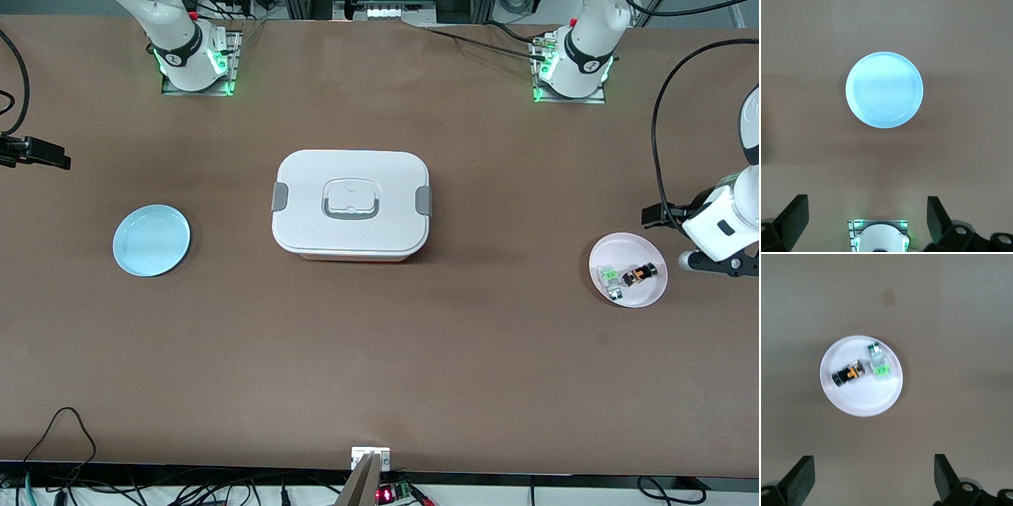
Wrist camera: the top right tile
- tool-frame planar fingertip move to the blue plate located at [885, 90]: 0.7 inches to the right, 4.3 inches up
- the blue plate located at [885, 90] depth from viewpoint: 19.6 inches
